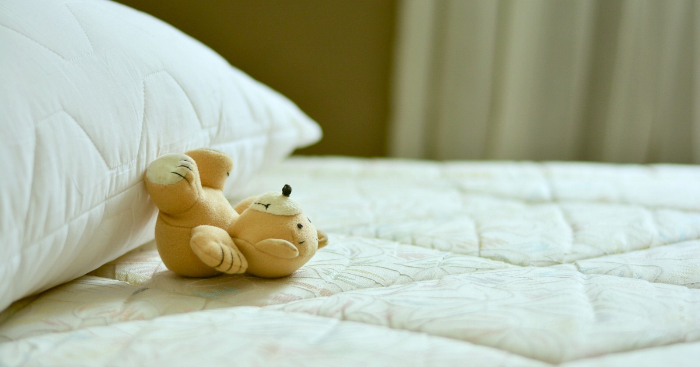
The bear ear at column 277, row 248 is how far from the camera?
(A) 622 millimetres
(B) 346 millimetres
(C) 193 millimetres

A

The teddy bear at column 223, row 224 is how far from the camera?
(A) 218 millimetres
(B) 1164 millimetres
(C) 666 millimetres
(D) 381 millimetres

C

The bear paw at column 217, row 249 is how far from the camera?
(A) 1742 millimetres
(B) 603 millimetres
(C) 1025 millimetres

B

